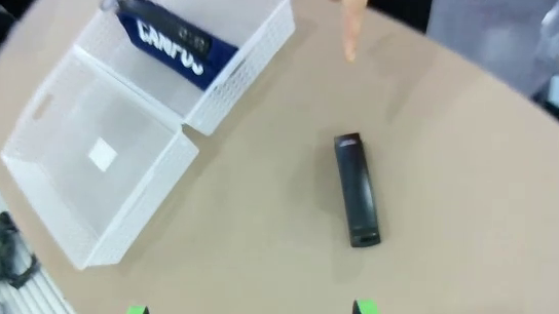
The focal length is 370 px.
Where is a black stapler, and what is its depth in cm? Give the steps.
Position in the image: (358, 190)
Endpoints: (347, 133), (366, 247)
Span in the image = √((366 − 347)² + (247 − 133)²) = 116 px
Real span ≈ 12.2 cm
Depth = focal length × real span ÷ span in the image = 370 × 12.2 ÷ 116 = 38.9 cm
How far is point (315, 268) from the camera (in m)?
0.40
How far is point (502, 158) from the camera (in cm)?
35.3
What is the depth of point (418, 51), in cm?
40.9
